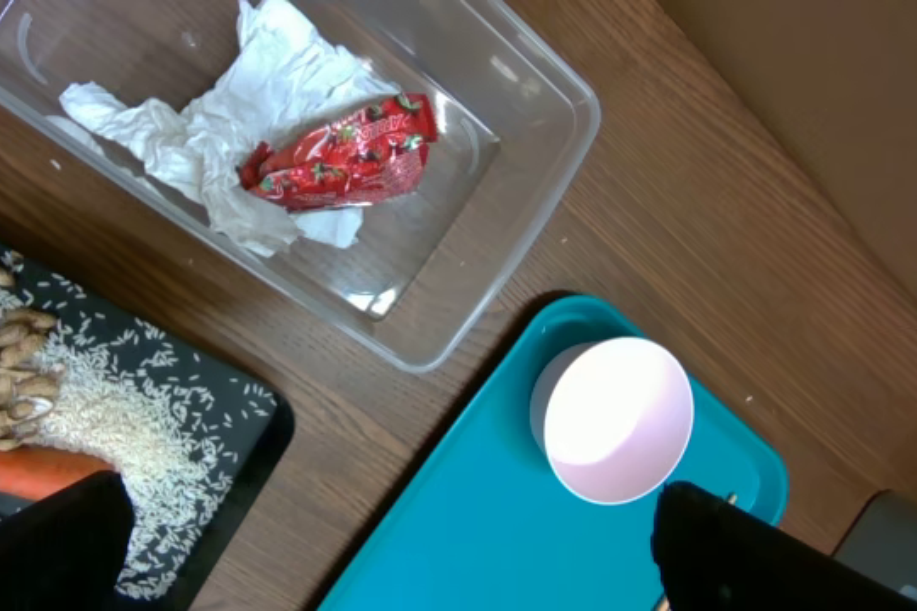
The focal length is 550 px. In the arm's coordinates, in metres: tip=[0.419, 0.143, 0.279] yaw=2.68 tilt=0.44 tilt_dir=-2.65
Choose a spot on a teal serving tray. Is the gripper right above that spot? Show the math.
Teal serving tray: pixel (488, 542)
Going straight down, the gripper lands at: (281, 316)
Offset right in the image ~ 0.156 m
Offset up in the image ~ -0.178 m
Image right, in the arm's axes = (cos(yaw), sin(yaw)) = (cos(2.68), sin(2.68)) = (-0.895, 0.445)
Image up, in the arm's axes = (-sin(yaw), cos(yaw)) = (-0.445, -0.895)
Move = offset right * image right + offset up * image up = 0.156 * (-0.895, 0.445) + (-0.178) * (-0.445, -0.895) = (-0.060, 0.229) m
New position = tip + move = (0.419, 0.143) + (-0.060, 0.229) = (0.359, 0.372) m
Distance to move = sqrt((-0.060)**2 + 0.229**2) = 0.237 m
Lined up (within 0.02 m)? 0.237 >= 0.02, so no
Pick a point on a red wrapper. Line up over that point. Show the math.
Red wrapper: pixel (352, 163)
Going straight down, the gripper lands at: (281, 316)
Offset right in the image ~ 0.036 m
Offset up in the image ~ 0.092 m
Image right, in the arm's axes = (cos(yaw), sin(yaw)) = (cos(2.68), sin(2.68)) = (-0.895, 0.445)
Image up, in the arm's axes = (-sin(yaw), cos(yaw)) = (-0.445, -0.895)
Move = offset right * image right + offset up * image up = 0.036 * (-0.895, 0.445) + 0.092 * (-0.445, -0.895) = (-0.073, -0.066) m
New position = tip + move = (0.419, 0.143) + (-0.073, -0.066) = (0.346, 0.077) m
Distance to move = sqrt((-0.073)**2 + (-0.066)**2) = 0.098 m
Lined up to begin with (within 0.02 m)? 0.098 >= 0.02, so no
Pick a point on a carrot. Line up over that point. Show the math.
Carrot: pixel (28, 472)
Going straight down, the gripper lands at: (281, 316)
Offset right in the image ~ -0.148 m
Offset up in the image ~ -0.088 m
Image right, in the arm's axes = (cos(yaw), sin(yaw)) = (cos(2.68), sin(2.68)) = (-0.895, 0.445)
Image up, in the arm's axes = (-sin(yaw), cos(yaw)) = (-0.445, -0.895)
Move = offset right * image right + offset up * image up = -0.148 * (-0.895, 0.445) + (-0.088) * (-0.445, -0.895) = (0.172, 0.013) m
New position = tip + move = (0.419, 0.143) + (0.172, 0.013) = (0.591, 0.156) m
Distance to move = sqrt(0.172**2 + 0.013**2) = 0.172 m
Lined up to begin with (within 0.02 m)? 0.172 >= 0.02, so no
